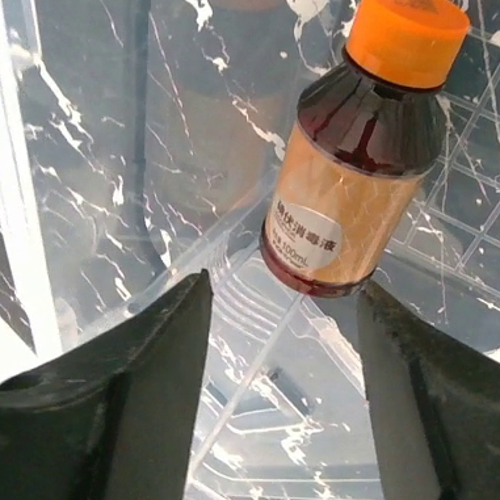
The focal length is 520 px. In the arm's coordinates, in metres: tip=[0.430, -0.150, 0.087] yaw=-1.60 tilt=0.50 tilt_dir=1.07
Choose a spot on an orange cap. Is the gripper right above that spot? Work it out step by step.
Orange cap: at (407, 32)
Spot straight below the gripper: (310, 241)
Error right in the image ≈ 0.020 m
Error up in the image ≈ 0.066 m
Image right, in the arm's axes = (cos(yaw), sin(yaw)) = (cos(-1.60), sin(-1.60)) = (-0.029, -1.000)
Image up, in the arm's axes = (-sin(yaw), cos(yaw)) = (1.000, -0.029)
Move = error right × image right + error up × image up = 0.020 × (-0.029, -1.000) + 0.066 × (1.000, -0.029) = (0.065, -0.022) m
New position = tip + move = (0.430, -0.150) + (0.065, -0.022) = (0.495, -0.172) m
Length of the move = √(0.065² + (-0.022)²) = 0.069 m
Lined up (within 0.02 m)? 0.069 ≥ 0.02, so no
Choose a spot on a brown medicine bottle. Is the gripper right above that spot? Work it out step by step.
Brown medicine bottle: at (366, 139)
Spot straight below the gripper: (310, 241)
Error right in the image ≈ 0.014 m
Error up in the image ≈ 0.037 m
Image right, in the arm's axes = (cos(yaw), sin(yaw)) = (cos(-1.60), sin(-1.60)) = (-0.029, -1.000)
Image up, in the arm's axes = (-sin(yaw), cos(yaw)) = (1.000, -0.029)
Move = error right × image right + error up × image up = 0.014 × (-0.029, -1.000) + 0.037 × (1.000, -0.029) = (0.037, -0.015) m
New position = tip + move = (0.430, -0.150) + (0.037, -0.015) = (0.467, -0.165) m
Length of the move = √(0.037² + (-0.015)²) = 0.040 m
Lined up (within 0.02 m)? 0.040 ≥ 0.02, so no
